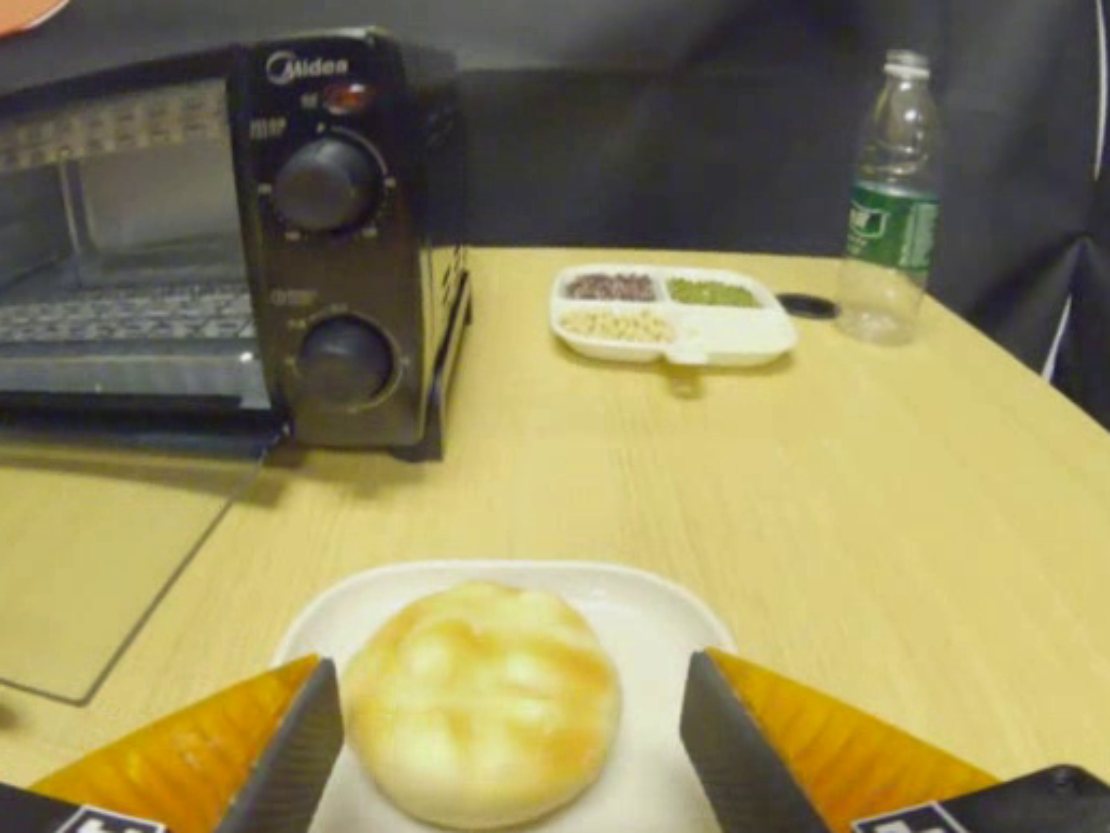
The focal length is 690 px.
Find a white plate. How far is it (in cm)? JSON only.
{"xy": [721, 336], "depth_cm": 40.6}
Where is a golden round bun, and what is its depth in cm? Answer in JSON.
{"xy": [482, 685], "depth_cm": 15.5}
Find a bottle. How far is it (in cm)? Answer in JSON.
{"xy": [893, 175], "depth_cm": 37.0}
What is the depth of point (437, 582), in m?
0.234
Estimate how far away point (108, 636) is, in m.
0.211
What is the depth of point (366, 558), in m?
0.255
